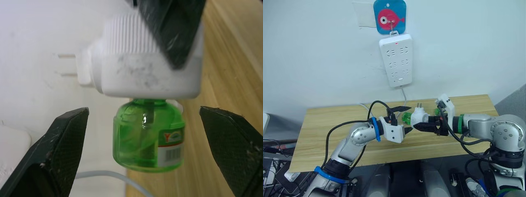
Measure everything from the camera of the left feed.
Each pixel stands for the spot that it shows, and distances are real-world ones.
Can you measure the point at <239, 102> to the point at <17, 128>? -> Roughly 28.6 centimeters.
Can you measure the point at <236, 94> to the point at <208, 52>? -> Roughly 10.0 centimeters.
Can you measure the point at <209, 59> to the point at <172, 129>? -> Roughly 24.2 centimeters.
